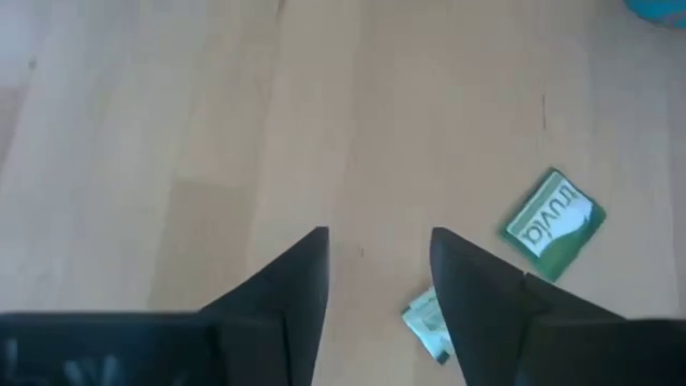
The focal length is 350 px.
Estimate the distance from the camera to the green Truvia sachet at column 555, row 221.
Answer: 19.1 cm
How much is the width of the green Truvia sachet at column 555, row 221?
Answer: 3.9 cm
